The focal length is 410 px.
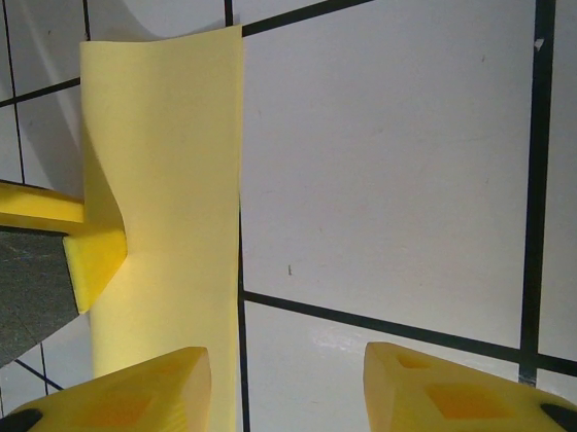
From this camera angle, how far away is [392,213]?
123 millimetres

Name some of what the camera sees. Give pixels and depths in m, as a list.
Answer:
- paper [168,150]: 0.179 m

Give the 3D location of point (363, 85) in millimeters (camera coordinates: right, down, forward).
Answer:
(22, -39, 123)

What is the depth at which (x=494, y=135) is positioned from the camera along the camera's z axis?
0.105 metres

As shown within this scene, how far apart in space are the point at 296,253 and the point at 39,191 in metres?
0.149

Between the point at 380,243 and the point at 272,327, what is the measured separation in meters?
0.057

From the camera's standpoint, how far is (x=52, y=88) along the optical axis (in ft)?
0.768

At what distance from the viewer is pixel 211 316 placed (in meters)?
0.175

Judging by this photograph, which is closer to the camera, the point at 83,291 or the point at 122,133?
the point at 83,291

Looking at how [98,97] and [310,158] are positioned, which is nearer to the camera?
[310,158]

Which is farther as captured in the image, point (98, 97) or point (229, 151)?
point (98, 97)

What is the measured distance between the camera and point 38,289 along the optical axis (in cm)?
15.2

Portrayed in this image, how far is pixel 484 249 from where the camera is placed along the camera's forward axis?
0.358 feet

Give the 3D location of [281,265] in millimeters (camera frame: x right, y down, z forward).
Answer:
(-3, 18, 149)

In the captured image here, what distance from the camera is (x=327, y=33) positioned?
12.8 cm

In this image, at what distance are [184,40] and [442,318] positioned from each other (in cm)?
14.1

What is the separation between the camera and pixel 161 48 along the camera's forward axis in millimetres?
174

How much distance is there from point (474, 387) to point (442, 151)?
0.209ft
